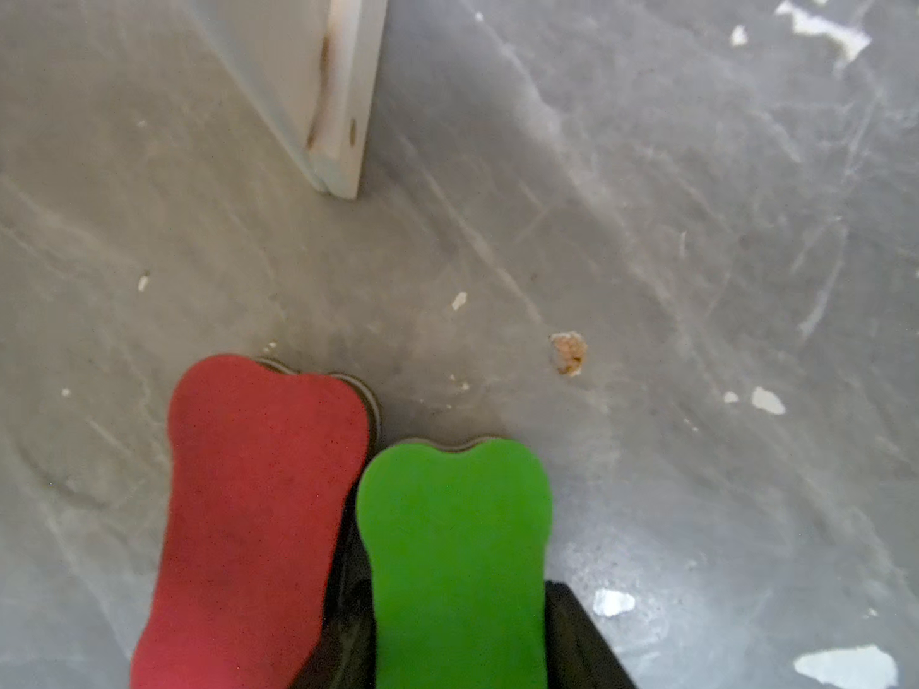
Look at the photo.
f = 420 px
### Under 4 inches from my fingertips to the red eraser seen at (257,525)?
yes

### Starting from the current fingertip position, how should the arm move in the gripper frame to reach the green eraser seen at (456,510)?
0.0 inches to the right, 1.0 inches up, 0.0 inches forward

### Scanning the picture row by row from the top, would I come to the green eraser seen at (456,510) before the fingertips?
yes

